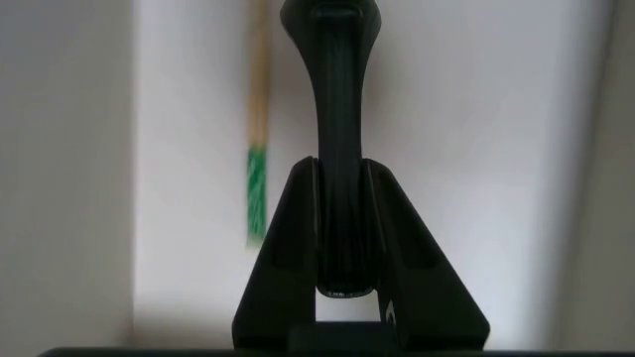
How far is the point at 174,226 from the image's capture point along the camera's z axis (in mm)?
256

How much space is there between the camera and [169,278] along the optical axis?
0.262 meters

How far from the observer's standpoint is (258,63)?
0.228 metres

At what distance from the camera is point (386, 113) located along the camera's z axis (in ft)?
0.788

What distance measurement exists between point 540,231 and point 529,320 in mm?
72

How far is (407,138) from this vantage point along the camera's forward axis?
243 millimetres

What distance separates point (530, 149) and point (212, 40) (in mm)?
243

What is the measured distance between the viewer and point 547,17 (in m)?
0.213

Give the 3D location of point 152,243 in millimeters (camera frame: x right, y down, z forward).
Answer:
(-132, 54, 260)

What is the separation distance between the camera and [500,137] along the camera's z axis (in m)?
0.240

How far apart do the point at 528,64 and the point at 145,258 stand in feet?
1.064

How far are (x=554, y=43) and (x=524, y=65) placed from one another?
22mm

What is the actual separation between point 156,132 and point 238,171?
68 millimetres

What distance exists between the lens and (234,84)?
0.765 feet

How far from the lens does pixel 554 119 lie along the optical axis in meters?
0.235

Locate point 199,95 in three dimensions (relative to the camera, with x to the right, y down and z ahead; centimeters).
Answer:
(-8.6, -5.9, 23.7)

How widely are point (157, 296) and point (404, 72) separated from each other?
10.31 inches

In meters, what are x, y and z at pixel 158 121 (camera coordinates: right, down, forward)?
(-0.118, -0.041, 0.241)
